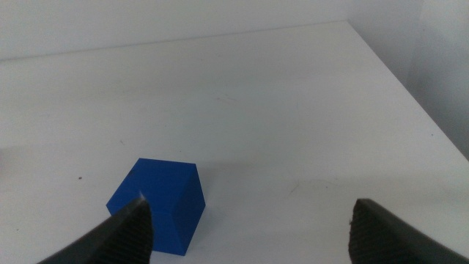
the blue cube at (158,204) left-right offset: 57 mm left.
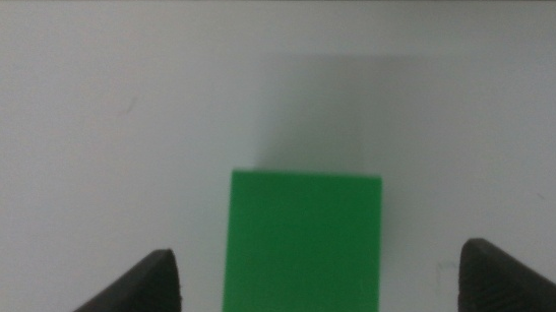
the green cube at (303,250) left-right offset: 6 mm left.
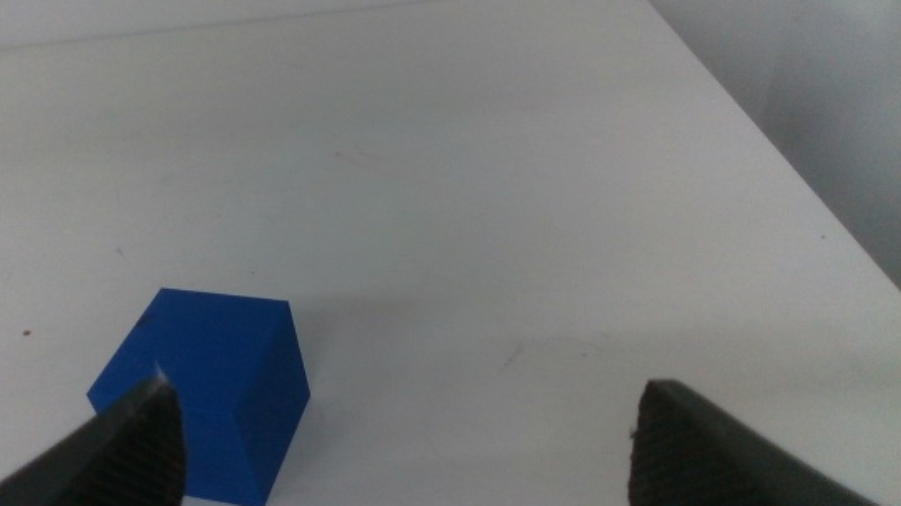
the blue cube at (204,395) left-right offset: 55 mm left.
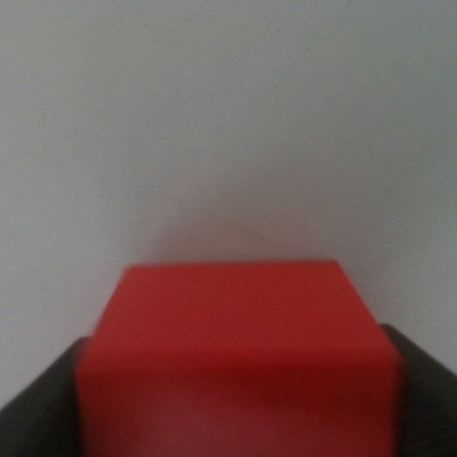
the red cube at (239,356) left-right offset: 2 mm left.
